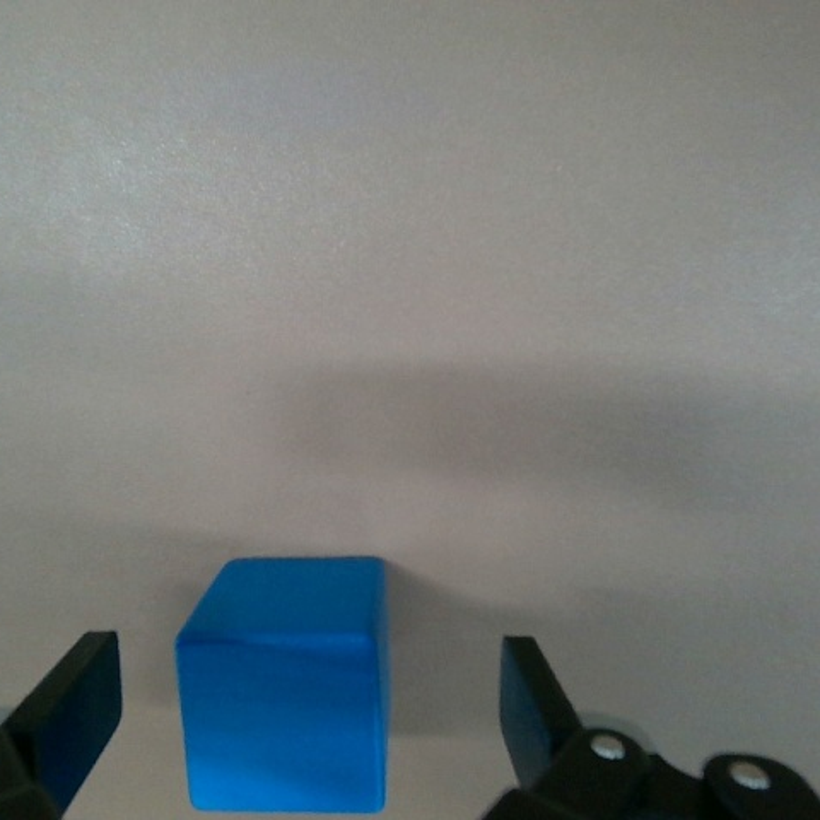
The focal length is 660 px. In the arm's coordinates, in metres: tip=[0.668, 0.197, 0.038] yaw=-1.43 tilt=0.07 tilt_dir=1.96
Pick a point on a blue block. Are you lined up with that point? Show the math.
Blue block: pixel (282, 644)
Where the gripper would land: (317, 653)
Error right in the image ≈ -0.007 m
Error up in the image ≈ 0.006 m
Image right, in the arm's axes = (cos(yaw), sin(yaw)) = (cos(-1.43), sin(-1.43)) = (0.140, -0.990)
Image up, in the arm's axes = (-sin(yaw), cos(yaw)) = (0.990, 0.140)
Move = error right * image right + error up * image up = -0.007 * (0.140, -0.990) + 0.006 * (0.990, 0.140) = (0.005, 0.008) m
Target = tip + move = (0.668, 0.197) + (0.005, 0.008) = (0.673, 0.205) m
Distance to move = sqrt(0.005^2 + 0.008^2) = 0.009 m
Lined up (within 0.02 m)? 0.009 < 0.02, so yes
